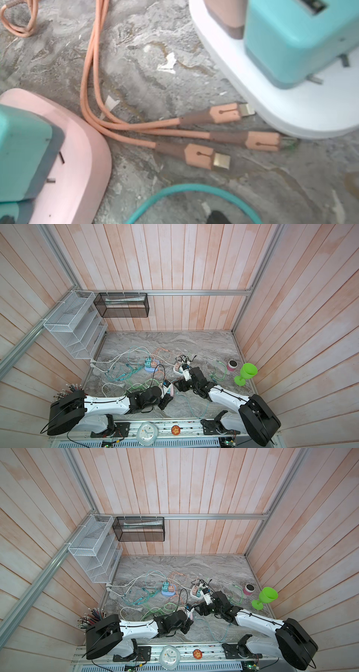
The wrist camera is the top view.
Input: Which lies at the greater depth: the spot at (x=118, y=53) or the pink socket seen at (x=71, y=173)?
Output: the spot at (x=118, y=53)
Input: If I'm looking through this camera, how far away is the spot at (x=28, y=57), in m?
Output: ~0.199m
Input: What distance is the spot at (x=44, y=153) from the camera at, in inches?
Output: ~5.2in
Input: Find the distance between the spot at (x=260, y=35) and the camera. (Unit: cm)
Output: ~10.0cm
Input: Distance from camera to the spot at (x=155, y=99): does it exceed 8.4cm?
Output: yes
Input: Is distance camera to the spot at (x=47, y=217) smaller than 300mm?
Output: yes
